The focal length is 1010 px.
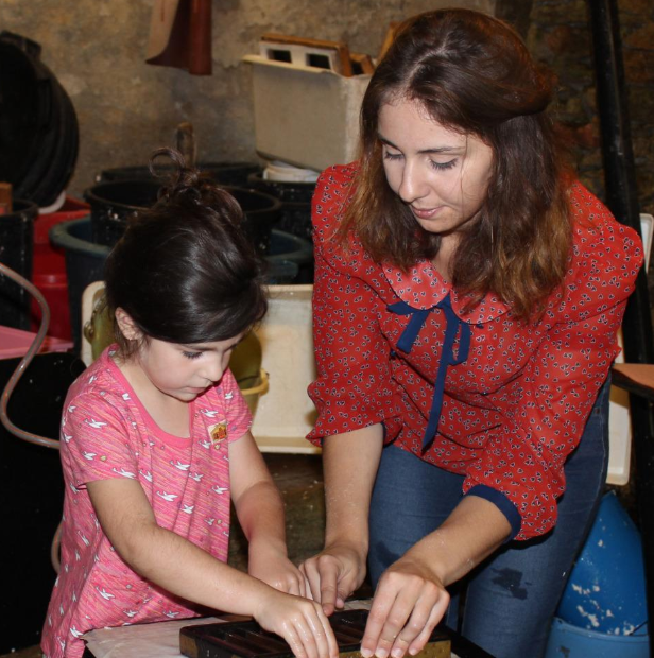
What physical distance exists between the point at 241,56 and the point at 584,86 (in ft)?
4.23

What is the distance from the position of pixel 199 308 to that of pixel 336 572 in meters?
0.44

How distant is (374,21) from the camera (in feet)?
12.9

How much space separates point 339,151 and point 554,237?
1.63 m

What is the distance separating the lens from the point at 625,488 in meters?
3.34

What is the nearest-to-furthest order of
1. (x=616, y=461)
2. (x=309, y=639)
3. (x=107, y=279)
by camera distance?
(x=309, y=639) → (x=107, y=279) → (x=616, y=461)

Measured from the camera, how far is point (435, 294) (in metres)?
1.59

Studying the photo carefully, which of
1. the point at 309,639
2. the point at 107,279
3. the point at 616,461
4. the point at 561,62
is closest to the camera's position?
the point at 309,639

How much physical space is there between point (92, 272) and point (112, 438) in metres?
1.29

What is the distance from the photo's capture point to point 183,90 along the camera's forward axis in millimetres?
3795

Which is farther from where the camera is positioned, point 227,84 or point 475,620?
point 227,84

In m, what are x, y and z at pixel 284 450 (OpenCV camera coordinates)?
(-0.11, 0.32, 2.63)

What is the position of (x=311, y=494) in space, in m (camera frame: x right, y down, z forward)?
(-0.04, 0.42, 2.56)

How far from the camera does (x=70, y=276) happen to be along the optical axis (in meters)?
2.74

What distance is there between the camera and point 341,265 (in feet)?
5.36

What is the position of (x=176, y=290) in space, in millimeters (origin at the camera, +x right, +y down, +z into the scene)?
(-210, -54, 1414)

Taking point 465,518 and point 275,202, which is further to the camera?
point 275,202

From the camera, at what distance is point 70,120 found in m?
3.50

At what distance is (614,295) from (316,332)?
0.49 metres

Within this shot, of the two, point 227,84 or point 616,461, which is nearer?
point 616,461

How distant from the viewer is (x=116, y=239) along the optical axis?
8.72 feet

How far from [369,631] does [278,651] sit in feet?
0.47

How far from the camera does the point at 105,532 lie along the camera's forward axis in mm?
1411
